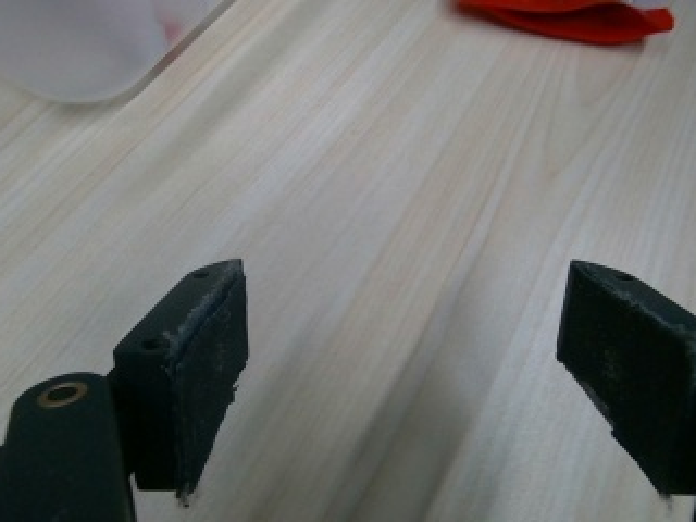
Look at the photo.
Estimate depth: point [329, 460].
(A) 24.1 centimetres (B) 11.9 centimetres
(B) 11.9 centimetres

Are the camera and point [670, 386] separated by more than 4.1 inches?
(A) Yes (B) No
(B) No

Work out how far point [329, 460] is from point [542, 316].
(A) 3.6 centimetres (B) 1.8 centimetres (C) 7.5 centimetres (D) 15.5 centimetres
(C) 7.5 centimetres

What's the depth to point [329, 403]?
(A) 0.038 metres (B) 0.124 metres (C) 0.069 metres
(B) 0.124 metres

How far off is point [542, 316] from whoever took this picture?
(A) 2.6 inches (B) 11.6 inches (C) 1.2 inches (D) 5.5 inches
(D) 5.5 inches

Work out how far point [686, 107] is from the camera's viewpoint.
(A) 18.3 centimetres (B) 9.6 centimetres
(A) 18.3 centimetres

